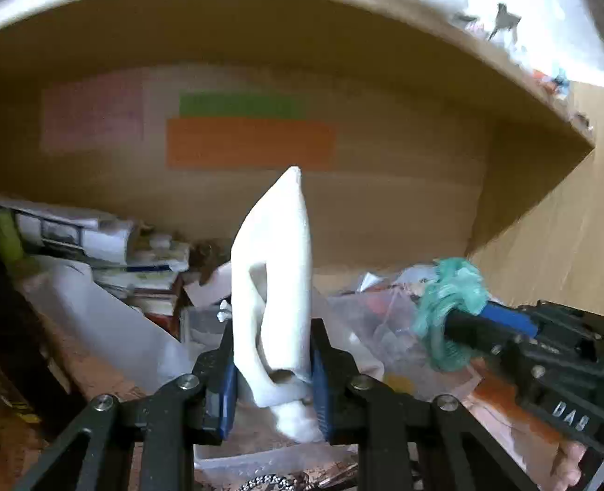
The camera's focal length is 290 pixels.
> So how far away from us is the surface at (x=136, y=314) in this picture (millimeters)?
~231 millimeters
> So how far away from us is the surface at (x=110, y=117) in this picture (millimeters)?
~253 millimeters
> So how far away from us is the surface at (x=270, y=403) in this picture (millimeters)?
~84 millimeters
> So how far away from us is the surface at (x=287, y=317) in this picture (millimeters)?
~87 millimeters
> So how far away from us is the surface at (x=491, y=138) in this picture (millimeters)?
~413 millimeters
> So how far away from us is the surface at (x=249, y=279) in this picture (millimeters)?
~95 millimeters
